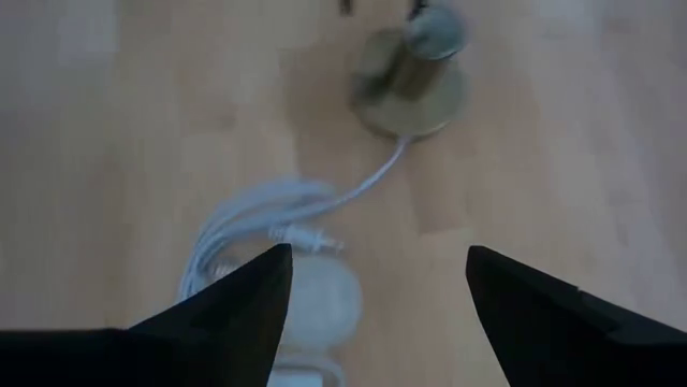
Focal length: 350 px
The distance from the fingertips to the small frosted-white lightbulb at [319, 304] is 16.0 centimetres.
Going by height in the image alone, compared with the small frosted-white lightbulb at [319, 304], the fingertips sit higher.
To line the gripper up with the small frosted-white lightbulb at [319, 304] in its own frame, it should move 3.0 centimetres left and 10.8 centimetres down.
